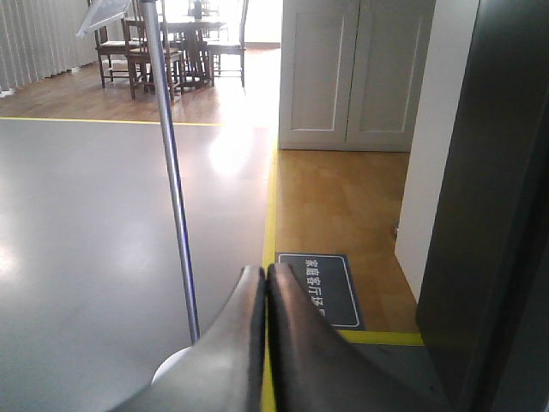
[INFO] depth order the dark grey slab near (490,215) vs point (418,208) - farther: point (418,208)
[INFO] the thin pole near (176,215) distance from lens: 91 centimetres
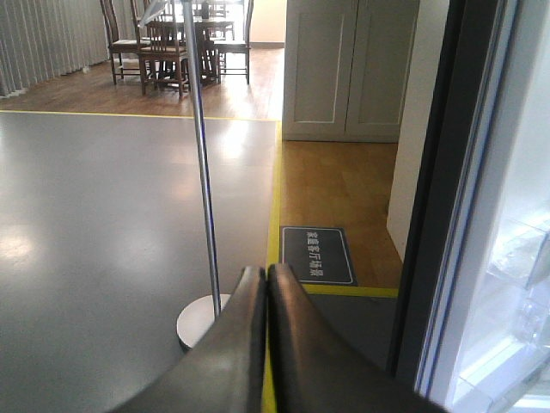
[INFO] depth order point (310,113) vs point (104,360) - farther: point (310,113)
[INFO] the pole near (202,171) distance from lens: 112 centimetres
